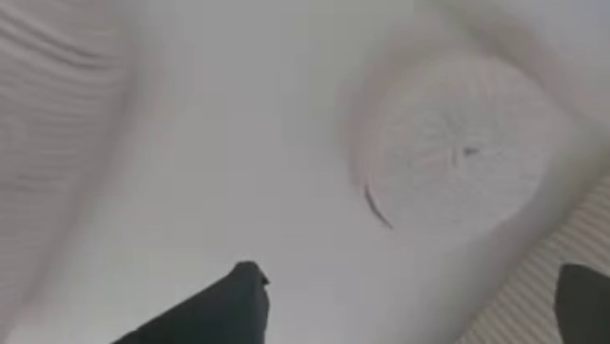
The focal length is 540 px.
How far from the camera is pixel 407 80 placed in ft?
0.544

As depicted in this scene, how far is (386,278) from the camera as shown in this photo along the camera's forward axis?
0.580 ft

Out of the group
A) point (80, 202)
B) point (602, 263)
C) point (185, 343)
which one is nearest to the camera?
point (185, 343)

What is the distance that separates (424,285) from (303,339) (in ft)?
0.148

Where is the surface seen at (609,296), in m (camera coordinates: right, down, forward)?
(0.050, 0.020, 0.082)

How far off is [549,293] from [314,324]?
0.251ft

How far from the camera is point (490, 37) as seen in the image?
0.162 metres

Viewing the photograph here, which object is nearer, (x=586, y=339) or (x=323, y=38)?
(x=586, y=339)

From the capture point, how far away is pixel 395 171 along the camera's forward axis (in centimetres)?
17.1

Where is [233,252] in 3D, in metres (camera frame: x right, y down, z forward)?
(-0.023, 0.027, 0.179)

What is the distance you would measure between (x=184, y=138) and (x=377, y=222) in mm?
66

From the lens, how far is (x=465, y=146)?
0.552 feet

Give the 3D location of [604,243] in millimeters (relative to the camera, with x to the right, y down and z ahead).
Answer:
(88, 21, 149)

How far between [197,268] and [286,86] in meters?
0.066

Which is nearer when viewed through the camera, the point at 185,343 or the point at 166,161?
the point at 185,343

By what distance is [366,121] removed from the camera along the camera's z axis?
169 millimetres

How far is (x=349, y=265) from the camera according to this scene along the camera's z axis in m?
0.177

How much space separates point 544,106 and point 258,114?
0.090m

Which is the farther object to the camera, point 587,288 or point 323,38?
point 323,38

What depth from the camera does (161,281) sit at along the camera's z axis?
0.181m

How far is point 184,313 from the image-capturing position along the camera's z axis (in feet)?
0.265

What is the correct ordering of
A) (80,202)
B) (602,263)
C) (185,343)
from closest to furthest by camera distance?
1. (185,343)
2. (602,263)
3. (80,202)

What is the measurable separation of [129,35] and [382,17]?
7.5 centimetres
